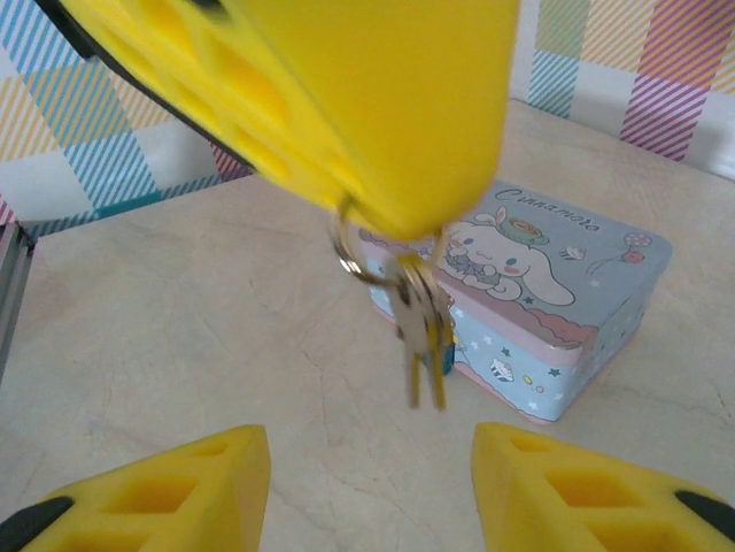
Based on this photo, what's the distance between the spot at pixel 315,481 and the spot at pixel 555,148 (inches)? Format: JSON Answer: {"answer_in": 19.6}
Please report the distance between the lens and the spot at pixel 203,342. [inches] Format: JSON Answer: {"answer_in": 14.5}
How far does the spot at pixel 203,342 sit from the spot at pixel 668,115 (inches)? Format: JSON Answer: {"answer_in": 21.8}
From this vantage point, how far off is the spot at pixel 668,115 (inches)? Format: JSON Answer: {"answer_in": 20.1}
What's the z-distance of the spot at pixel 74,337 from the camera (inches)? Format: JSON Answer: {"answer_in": 15.4}
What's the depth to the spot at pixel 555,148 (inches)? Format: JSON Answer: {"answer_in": 22.4}
